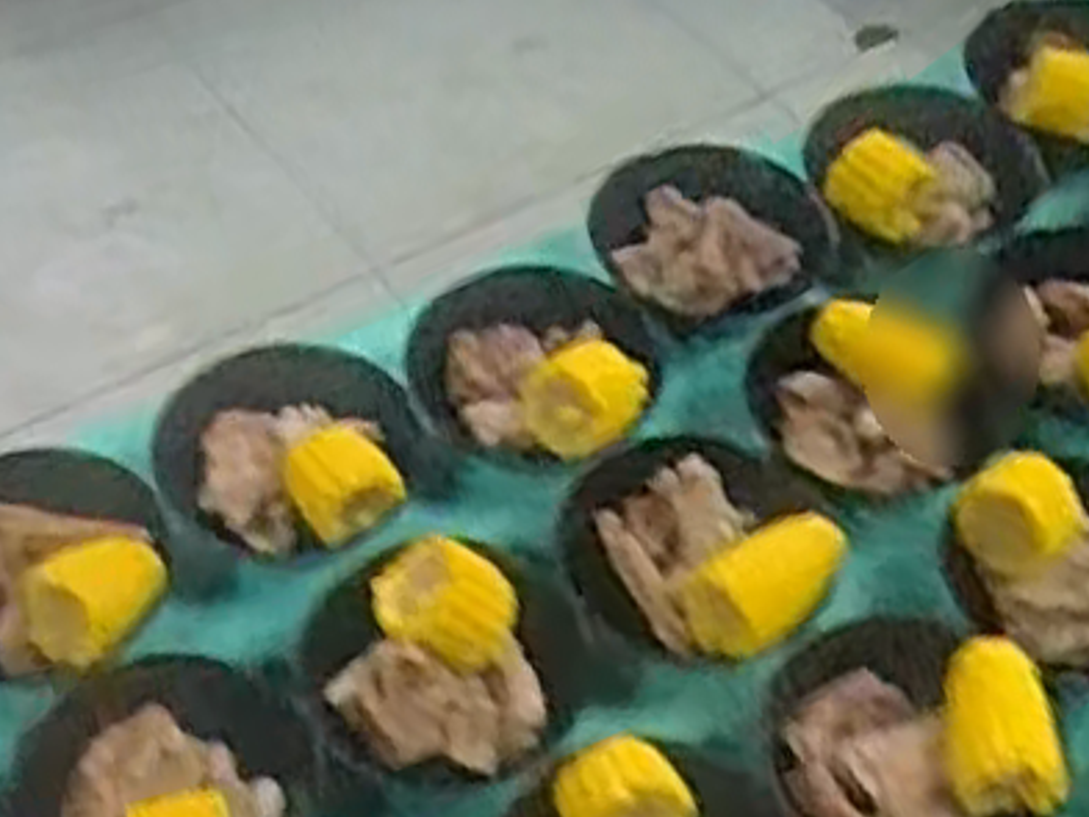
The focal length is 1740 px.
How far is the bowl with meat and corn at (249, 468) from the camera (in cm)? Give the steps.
Opposite edges: (149, 451), (426, 453)
Actual size ≈ 14.7 cm
Size in pixels = √((426 − 149)² + (453 − 451)²) = 277 px
Depth = focal length × actual size / size in pixels = 1740 × 14.7 / 277 = 92.3 cm
